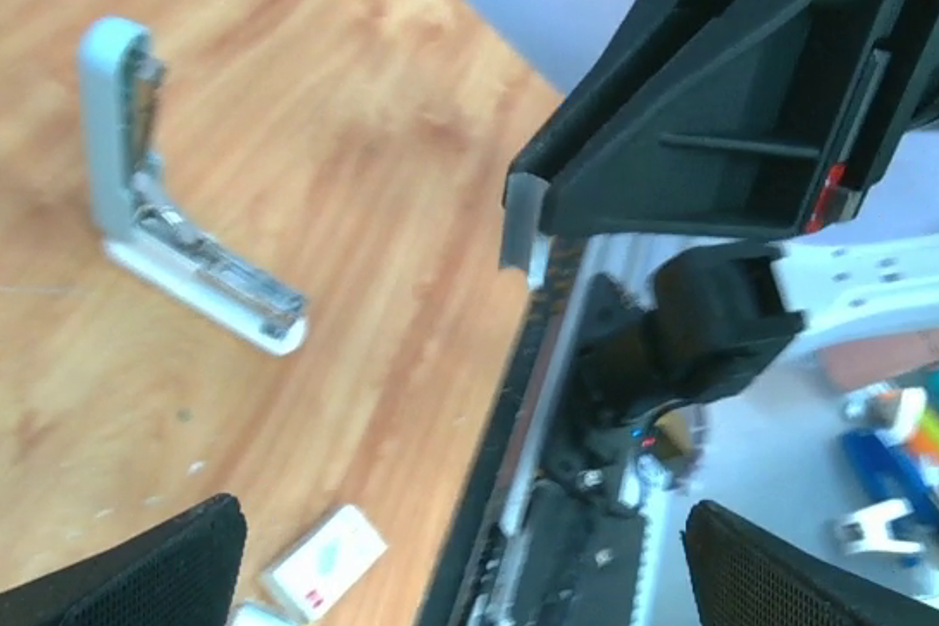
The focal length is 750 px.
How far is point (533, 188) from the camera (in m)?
0.182
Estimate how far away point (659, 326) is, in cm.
47.2
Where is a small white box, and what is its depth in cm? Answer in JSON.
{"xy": [324, 559], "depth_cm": 35.5}
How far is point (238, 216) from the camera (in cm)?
41.1
